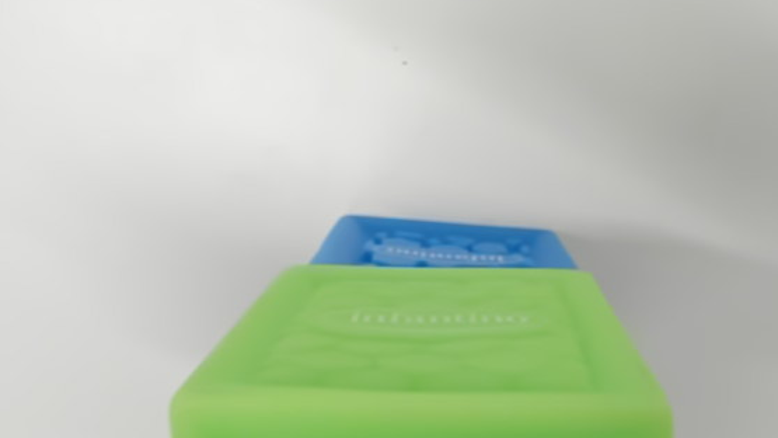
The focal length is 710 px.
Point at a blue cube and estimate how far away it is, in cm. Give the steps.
Position in the image: (359, 240)
Edge pixels: (325, 238), (565, 250)
Apparent span = √((565 − 325)² + (250 − 238)²) = 240 px
Real span ≈ 5.4 cm
Distance from the camera = focal length × real span / apparent span = 710 × 5.4 / 240 = 16.0 cm
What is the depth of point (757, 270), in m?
0.178
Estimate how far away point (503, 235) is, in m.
0.170
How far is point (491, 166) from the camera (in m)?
0.171
